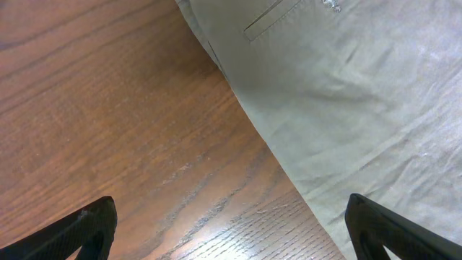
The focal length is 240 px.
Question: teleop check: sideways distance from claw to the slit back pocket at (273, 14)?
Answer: 3.5 cm to the right

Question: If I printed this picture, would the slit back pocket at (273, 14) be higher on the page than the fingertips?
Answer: yes

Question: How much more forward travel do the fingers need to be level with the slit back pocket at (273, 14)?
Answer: 13.8 cm

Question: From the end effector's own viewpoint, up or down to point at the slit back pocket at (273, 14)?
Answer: up

